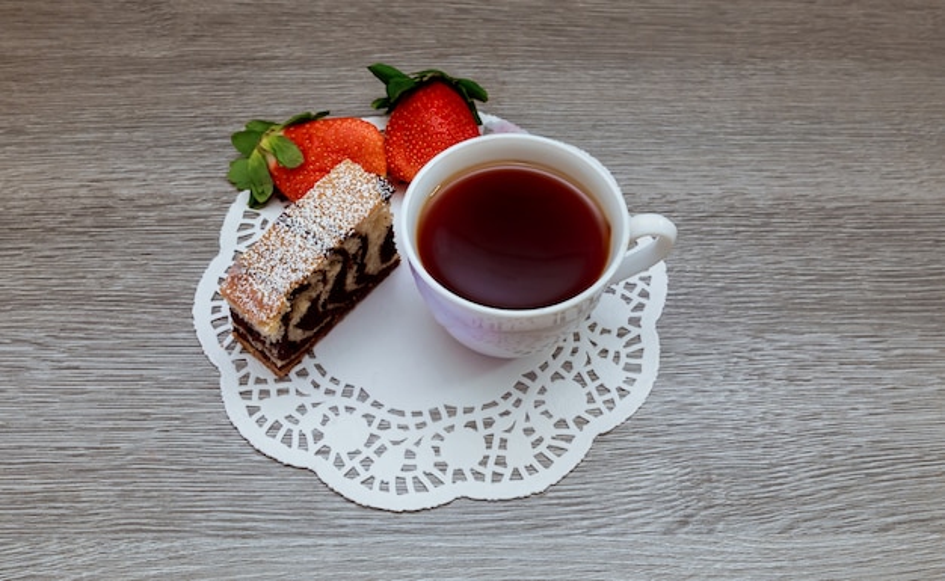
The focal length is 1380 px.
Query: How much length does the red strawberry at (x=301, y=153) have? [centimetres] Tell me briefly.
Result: 6.9 centimeters.
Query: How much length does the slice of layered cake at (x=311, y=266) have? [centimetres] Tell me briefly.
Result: 8.8 centimeters.
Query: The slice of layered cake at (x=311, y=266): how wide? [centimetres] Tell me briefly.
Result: 4.7 centimeters wide.
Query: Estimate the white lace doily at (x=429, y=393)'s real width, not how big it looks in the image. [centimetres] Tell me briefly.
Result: Best guess: 17.1 centimeters.
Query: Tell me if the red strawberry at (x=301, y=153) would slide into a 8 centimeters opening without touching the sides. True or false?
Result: true
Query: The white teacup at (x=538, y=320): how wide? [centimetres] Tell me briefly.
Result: Probably around 8.6 centimeters.
